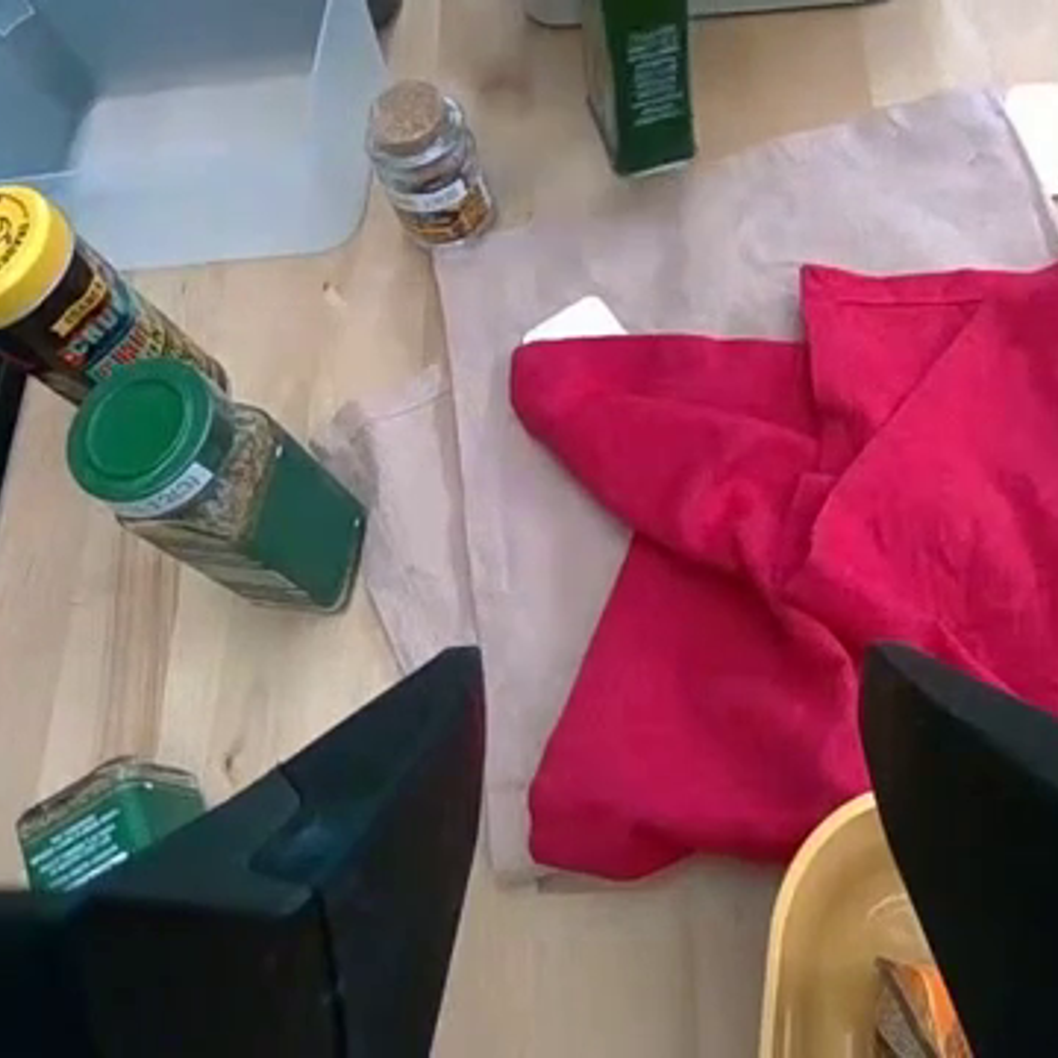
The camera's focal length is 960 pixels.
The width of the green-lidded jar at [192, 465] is 5 centimetres.
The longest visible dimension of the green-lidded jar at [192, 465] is 11 centimetres.
